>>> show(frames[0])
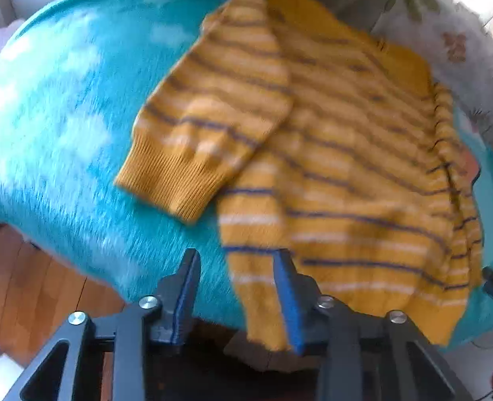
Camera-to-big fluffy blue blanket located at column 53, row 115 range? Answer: 17.3 centimeters
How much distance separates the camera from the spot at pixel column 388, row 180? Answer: 24.9 centimeters
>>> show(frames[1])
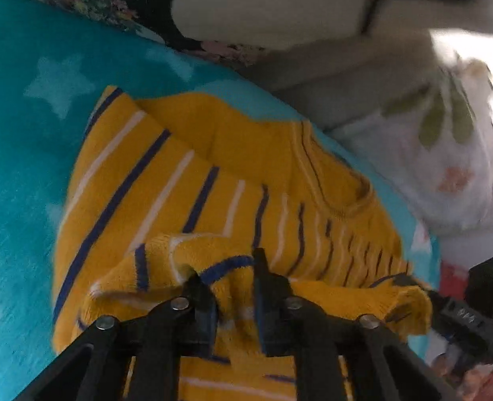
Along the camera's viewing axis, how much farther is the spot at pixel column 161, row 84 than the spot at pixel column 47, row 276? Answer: 6.3 centimeters
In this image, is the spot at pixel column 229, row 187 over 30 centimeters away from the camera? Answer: No
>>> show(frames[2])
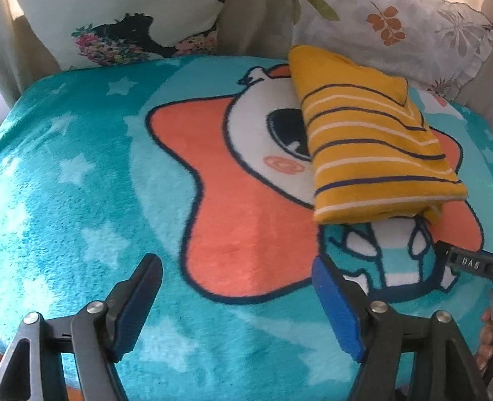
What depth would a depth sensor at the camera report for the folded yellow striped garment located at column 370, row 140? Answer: 22.2 centimeters
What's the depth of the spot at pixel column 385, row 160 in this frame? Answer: 21.4 centimeters
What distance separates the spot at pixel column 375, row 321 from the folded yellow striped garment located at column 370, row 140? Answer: 20.2 centimeters
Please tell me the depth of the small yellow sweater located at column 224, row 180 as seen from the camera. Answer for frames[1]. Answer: 16.2 centimeters
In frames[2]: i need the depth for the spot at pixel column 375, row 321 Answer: 6.9 centimeters
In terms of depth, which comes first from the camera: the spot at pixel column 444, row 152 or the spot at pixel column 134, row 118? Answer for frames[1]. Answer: The spot at pixel column 134, row 118
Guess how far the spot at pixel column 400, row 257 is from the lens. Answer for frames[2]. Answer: 23.5 centimeters
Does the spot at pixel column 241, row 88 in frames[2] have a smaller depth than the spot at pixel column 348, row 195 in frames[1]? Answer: No
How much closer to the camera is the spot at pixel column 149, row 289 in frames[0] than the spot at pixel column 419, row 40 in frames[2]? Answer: 10.8 centimeters
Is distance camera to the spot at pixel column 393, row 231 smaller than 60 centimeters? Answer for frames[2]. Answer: Yes
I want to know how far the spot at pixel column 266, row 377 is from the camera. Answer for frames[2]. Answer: 17.2 centimeters
